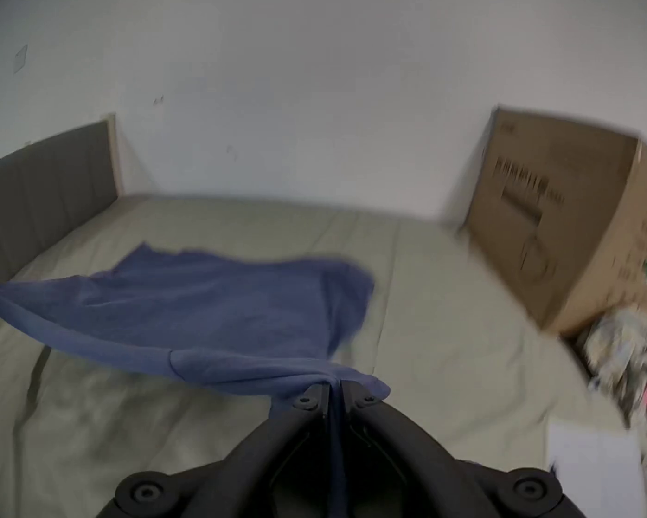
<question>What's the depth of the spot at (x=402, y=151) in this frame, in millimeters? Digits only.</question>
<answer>839</answer>
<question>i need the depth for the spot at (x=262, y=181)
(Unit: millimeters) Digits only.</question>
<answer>938</answer>
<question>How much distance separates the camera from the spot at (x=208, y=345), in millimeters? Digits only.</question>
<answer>381</answer>
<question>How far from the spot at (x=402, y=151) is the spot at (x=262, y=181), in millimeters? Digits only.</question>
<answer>513</answer>
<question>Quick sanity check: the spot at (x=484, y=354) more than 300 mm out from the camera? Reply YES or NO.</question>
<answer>YES</answer>
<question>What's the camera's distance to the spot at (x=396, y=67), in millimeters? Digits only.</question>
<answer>684</answer>
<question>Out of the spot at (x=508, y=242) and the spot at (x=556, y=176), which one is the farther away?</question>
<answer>spot at (x=508, y=242)</answer>
